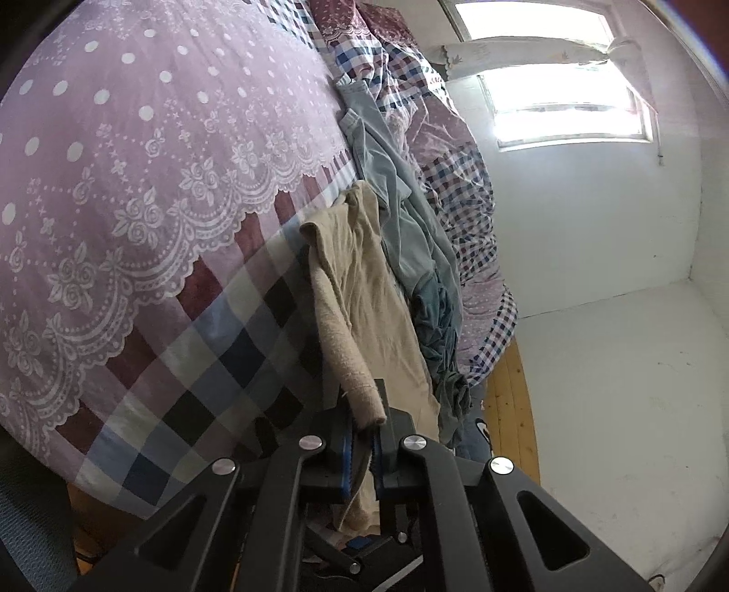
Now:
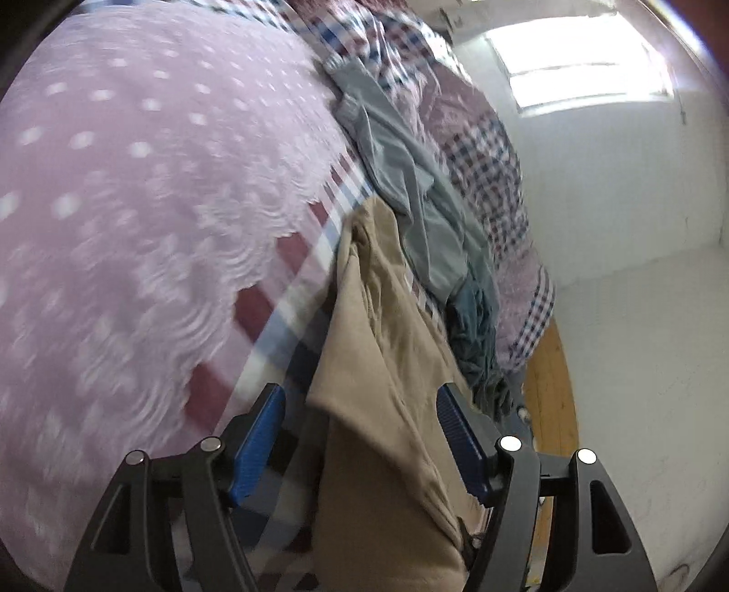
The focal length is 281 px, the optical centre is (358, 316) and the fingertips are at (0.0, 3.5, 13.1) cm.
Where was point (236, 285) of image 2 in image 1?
[246, 209]
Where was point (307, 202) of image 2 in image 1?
[305, 174]
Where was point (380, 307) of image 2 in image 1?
[361, 247]
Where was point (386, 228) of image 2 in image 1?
[370, 206]
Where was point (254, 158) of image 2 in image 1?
[273, 130]
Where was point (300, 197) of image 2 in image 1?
[301, 169]
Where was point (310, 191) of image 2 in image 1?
[312, 167]
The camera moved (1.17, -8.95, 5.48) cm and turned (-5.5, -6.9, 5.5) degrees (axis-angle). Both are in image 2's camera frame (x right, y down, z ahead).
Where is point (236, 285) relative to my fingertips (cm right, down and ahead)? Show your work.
Match in image 1: (246, 209)
Lens distortion: too large to triangulate
Depth by eye ≈ 12.1 cm
Right of the camera ≈ -5.7 cm
Down from the camera ≈ -1.4 cm
Offset = (right, down, depth) - fingertips = (-5.7, -1.4, 12.1) - (0.0, 3.5, 13.1) = (-5.7, -4.9, -1.0) cm
If I closed now, would that point be between the fingertips? no
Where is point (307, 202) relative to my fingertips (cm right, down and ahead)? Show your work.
Match in image 1: (305, 174)
Lens distortion: too large to triangulate
Depth by eye ≈ 17.5 cm
Right of the camera ≈ -3.4 cm
Down from the camera ≈ -7.6 cm
Offset = (right, down, depth) - fingertips = (-3.4, -7.6, 17.5) - (0.0, 3.5, 13.1) = (-3.4, -11.1, 4.4) cm
If I closed now, would that point be between the fingertips? no
